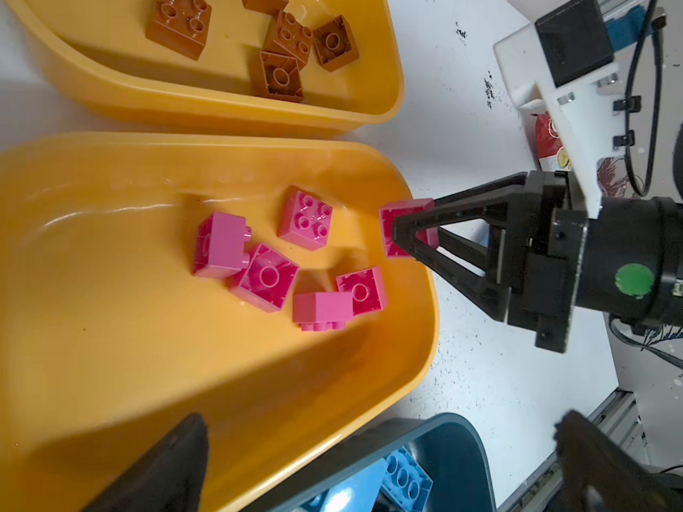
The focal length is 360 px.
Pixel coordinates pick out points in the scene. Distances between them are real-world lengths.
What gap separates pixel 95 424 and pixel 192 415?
138 mm

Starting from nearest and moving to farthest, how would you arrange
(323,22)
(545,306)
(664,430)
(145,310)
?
(545,306), (145,310), (323,22), (664,430)

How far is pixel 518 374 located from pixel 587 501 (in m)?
0.41

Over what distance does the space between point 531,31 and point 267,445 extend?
23.5 centimetres

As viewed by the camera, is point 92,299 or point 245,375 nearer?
point 92,299

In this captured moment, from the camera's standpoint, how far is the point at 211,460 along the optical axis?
0.21 meters

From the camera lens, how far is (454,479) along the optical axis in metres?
0.29

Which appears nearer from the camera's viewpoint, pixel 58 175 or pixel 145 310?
pixel 58 175

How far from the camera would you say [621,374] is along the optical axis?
26.64 inches

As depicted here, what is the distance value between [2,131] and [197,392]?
0.16m

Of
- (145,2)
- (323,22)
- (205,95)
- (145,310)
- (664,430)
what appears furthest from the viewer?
(664,430)

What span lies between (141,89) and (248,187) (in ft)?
0.30

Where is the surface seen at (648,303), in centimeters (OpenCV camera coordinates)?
(14.1, 2.1, 15.2)

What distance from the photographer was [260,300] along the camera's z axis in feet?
0.77

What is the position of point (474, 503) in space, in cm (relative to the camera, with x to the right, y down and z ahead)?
(10.4, 17.9, 28.4)

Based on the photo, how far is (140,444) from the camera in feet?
0.69

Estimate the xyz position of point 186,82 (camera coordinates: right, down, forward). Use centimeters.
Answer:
(-10.4, -11.2, 25.0)

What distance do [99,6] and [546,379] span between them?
58.9 cm

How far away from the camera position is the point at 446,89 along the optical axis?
450 mm

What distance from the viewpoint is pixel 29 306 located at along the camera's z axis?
0.630 ft

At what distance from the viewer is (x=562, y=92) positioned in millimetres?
143

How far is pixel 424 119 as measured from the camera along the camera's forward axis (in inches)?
16.10

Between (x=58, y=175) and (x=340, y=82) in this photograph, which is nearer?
(x=58, y=175)
